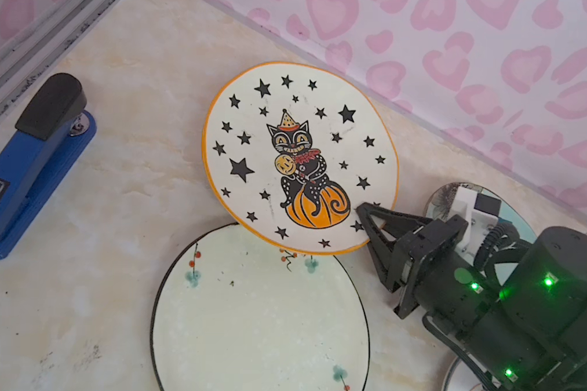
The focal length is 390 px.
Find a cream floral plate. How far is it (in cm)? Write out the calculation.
Location: (261, 342)
Opposite edges: (153, 315), (364, 385)
Apparent size = √((364 − 153)² + (385 − 315)²) = 222 px
Actual size ≈ 19.9 cm
Depth = focal length × actual size ÷ apparent size = 390 × 19.9 ÷ 222 = 35.0 cm
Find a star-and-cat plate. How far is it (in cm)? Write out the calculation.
Location: (299, 154)
Opposite edges: (216, 97), (363, 202)
Apparent size = √((363 − 216)² + (202 − 97)²) = 181 px
Actual size ≈ 18.9 cm
Depth = focal length × actual size ÷ apparent size = 390 × 18.9 ÷ 181 = 40.7 cm
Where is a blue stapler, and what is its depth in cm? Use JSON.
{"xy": [56, 127], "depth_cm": 32.1}
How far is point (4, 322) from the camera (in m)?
0.294
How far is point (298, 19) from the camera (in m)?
0.553
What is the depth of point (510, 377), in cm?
30.0
